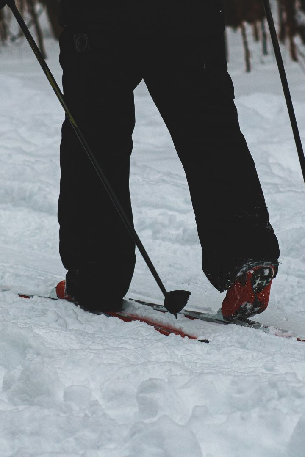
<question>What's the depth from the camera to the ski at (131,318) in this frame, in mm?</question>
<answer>2917 millimeters.</answer>
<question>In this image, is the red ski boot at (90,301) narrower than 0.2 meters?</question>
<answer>Yes.</answer>
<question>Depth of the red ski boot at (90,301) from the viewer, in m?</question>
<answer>2.963 meters.</answer>
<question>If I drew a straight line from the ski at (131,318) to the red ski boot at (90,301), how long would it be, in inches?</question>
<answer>7.1 inches.</answer>
